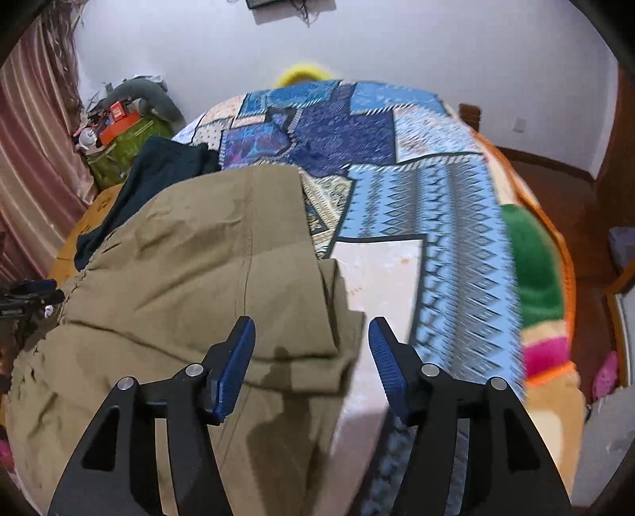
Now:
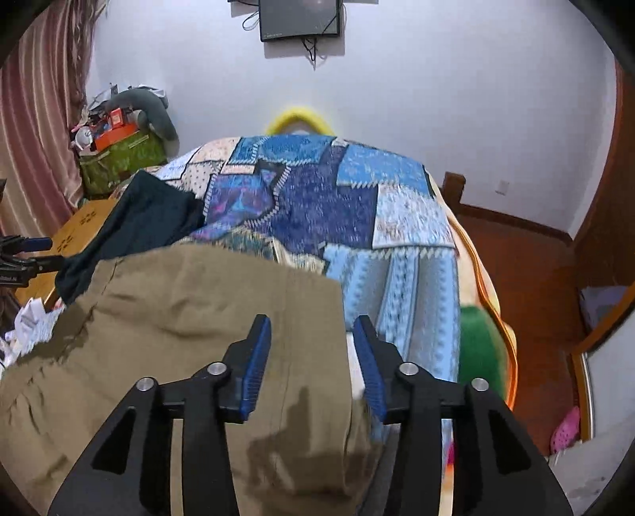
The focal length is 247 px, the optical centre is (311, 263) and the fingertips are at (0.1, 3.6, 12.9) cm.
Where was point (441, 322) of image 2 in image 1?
[484, 219]
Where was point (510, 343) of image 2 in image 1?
[559, 242]
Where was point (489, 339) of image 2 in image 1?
[537, 235]
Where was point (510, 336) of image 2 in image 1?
[557, 235]
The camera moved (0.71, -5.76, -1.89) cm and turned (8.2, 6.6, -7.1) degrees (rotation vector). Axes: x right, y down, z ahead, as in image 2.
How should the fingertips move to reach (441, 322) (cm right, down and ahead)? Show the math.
Same point in image 1: (484, 219)
Lens distortion: too large to triangulate
Estimated depth ≈ 23.2 cm
Right of the camera ≈ 14.0 cm
Down from the camera ≈ 6.3 cm
From the fingertips = (right, down, depth) - fingertips = (14.0, 6.3, 23.2) - (0.1, 3.6, 12.9) = (13.9, 2.7, 10.3) cm
If I closed now, would that point be between the fingertips? no
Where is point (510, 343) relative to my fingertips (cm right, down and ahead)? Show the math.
Same point in image 1: (559, 242)
Lens distortion: too large to triangulate
Estimated depth ≈ 19.2 cm
Right of the camera ≈ 21.7 cm
Down from the camera ≈ 8.7 cm
From the fingertips = (right, down, depth) - fingertips = (21.7, 8.7, 19.2) - (0.1, 3.6, 12.9) = (21.6, 5.1, 6.3) cm
If I closed now, would that point be between the fingertips? no
